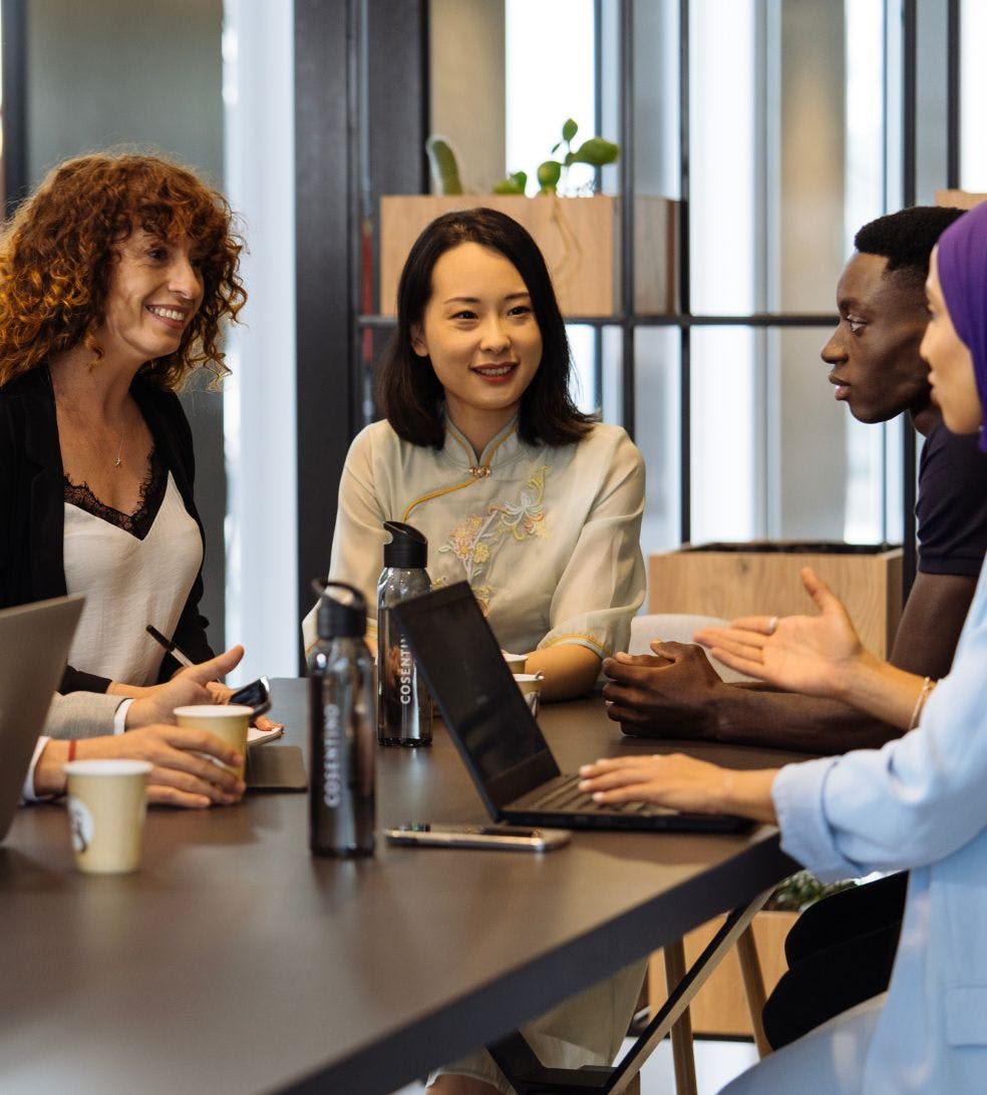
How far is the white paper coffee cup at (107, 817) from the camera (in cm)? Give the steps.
Endpoints: (107, 759), (107, 875)
True size: about 10.3 cm
Size in pixels = 875 - 759 = 116 px
Focal length: about 2840 px
Distance from the camera = focal length * true size / size in pixels = 2840 * 10.3 / 116 = 252.2 cm
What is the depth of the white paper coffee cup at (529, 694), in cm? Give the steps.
Endpoints: (533, 674), (533, 716)
True size: about 4.6 cm
Size in pixels = 716 - 674 = 42 px
Distance from the camera = focal length * true size / size in pixels = 2840 * 4.6 / 42 = 311.0 cm
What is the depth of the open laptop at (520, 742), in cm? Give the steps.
Endpoints: (436, 590), (724, 835)
True size: about 36.7 cm
Size in pixels = sqrt((724 - 436)^2 + (835 - 590)^2) = 378 px
Distance from the camera = focal length * true size / size in pixels = 2840 * 36.7 / 378 = 275.7 cm
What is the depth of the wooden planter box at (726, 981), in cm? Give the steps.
Endpoints: (648, 969), (785, 969)
True size: about 24.9 cm
Size in pixels = 785 - 648 = 137 px
Distance from the camera = focal length * true size / size in pixels = 2840 * 24.9 / 137 = 516.2 cm
